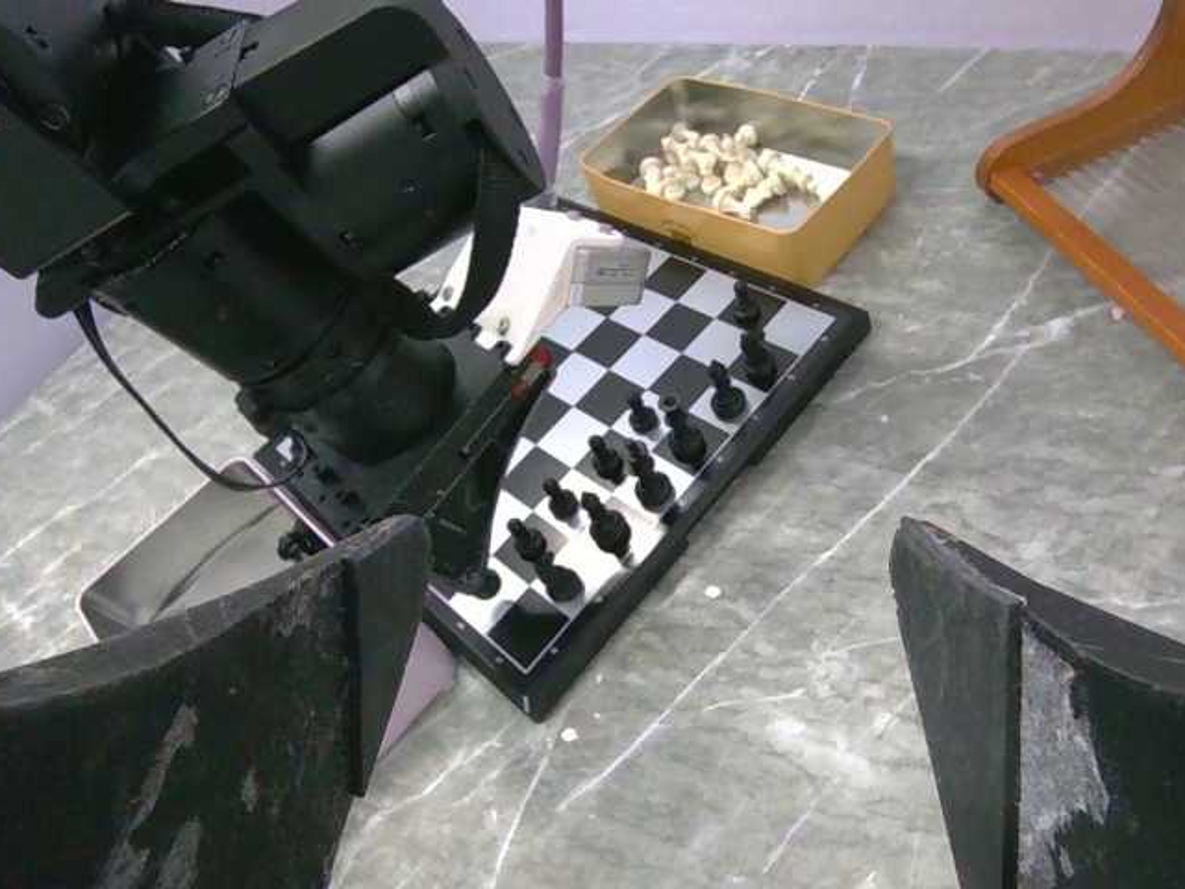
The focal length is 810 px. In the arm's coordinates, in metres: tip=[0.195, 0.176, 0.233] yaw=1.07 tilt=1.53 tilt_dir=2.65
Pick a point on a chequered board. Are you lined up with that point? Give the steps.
Chequered board: pixel (643, 347)
Where the gripper would land if lowered vertically: (812, 824)
Offset right in the image ≈ -0.077 m
Offset up in the image ≈ 0.265 m
Image right, in the arm's axes = (cos(yaw), sin(yaw)) = (cos(1.07), sin(1.07)) = (0.480, 0.877)
Image up, in the arm's axes = (-sin(yaw), cos(yaw)) = (-0.877, 0.480)
Move = offset right × image right + offset up × image up = -0.077 × (0.480, 0.877) + 0.265 × (-0.877, 0.480) = (-0.269, 0.060) m
Target = tip + move = (0.195, 0.176) + (-0.269, 0.060) = (-0.074, 0.236) m
Length of the move = √((-0.269)² + 0.060²) = 0.276 m
Lined up (within 0.02 m)? 0.276 ≥ 0.02, so no
